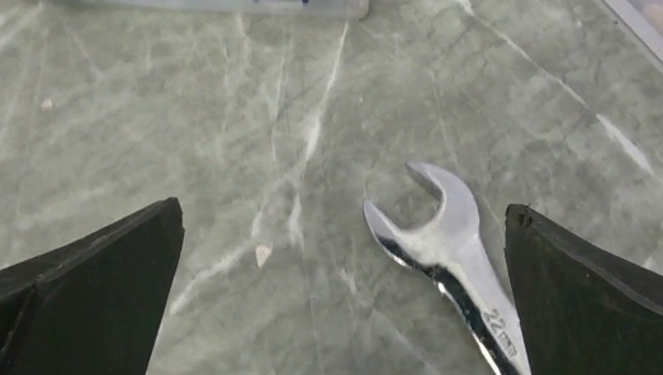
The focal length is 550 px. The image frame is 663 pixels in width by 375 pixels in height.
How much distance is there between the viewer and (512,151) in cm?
23.2

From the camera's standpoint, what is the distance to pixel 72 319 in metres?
0.099

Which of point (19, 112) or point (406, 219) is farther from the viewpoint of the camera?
point (19, 112)

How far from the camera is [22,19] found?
0.963ft

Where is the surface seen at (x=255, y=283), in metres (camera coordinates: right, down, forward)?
(-0.029, 0.037, 0.219)

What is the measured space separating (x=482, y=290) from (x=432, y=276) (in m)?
0.019

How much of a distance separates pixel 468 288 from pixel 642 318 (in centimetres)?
13.2

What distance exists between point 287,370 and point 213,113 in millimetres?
119

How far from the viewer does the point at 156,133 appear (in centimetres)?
25.3

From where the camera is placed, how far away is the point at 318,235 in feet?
0.737

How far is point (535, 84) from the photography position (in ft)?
0.803

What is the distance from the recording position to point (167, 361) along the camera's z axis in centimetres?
21.0

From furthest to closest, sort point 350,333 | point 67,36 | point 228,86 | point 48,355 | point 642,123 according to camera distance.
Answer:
point 67,36, point 228,86, point 642,123, point 350,333, point 48,355

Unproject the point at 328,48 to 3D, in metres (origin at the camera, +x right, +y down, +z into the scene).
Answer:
(-0.001, -0.068, 0.265)

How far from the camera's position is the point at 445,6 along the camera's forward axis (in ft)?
0.883

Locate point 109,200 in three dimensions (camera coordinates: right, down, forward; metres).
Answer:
(-0.094, 0.005, 0.241)

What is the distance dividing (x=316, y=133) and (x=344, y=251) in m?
0.056

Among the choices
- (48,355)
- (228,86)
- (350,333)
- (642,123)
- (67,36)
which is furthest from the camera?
(67,36)

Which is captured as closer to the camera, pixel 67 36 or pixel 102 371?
pixel 102 371

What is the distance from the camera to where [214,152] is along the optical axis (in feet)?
0.808

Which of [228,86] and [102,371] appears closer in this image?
[102,371]

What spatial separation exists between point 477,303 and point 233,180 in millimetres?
112

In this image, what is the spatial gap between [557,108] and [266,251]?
0.462 ft
